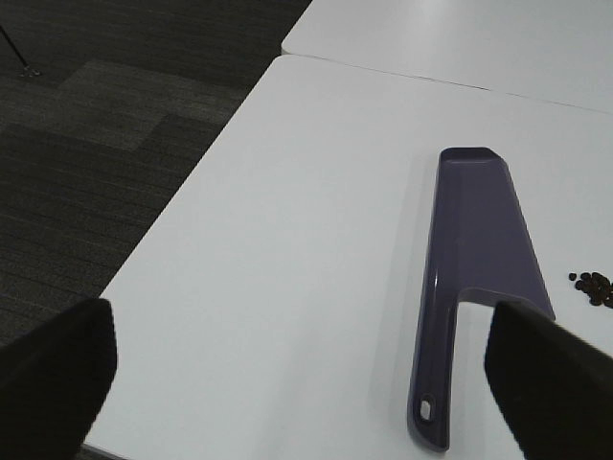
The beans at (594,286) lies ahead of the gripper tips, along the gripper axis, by 279 mm.
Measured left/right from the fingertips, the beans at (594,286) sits 270 mm right.
